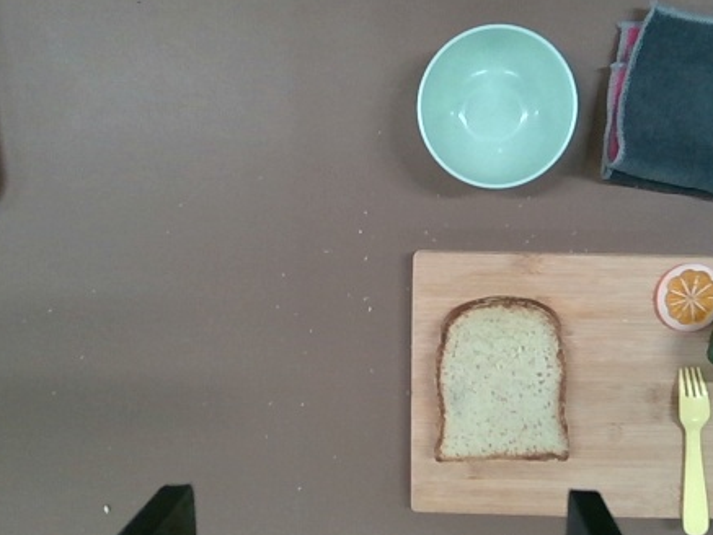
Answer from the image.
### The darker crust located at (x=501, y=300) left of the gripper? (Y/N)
N

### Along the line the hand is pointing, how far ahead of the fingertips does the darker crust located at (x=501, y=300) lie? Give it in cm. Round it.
37 centimeters

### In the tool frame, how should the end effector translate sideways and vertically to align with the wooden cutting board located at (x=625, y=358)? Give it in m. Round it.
right: 0.18 meters and down: 0.06 meters

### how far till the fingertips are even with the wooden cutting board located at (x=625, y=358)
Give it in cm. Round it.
37 centimeters

